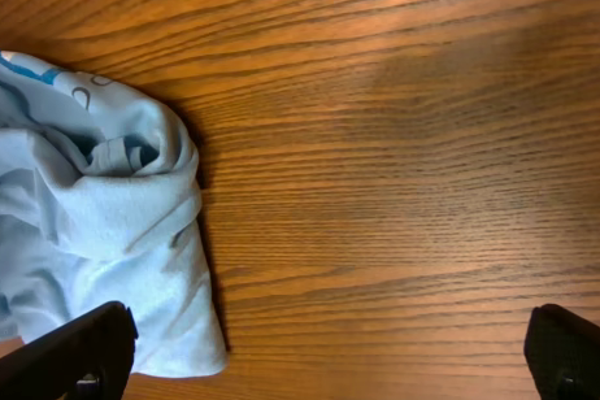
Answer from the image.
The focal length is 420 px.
[request] how far in front of the tool tip is the fabric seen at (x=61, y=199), along the approach
Answer in m. Tell me briefly.
[reply] Something like 0.126 m.
[request] Could you work out how far sideways the hand must move to line up with the fabric in m? Tell me briefly.
[reply] For the fabric: 0.145 m left.
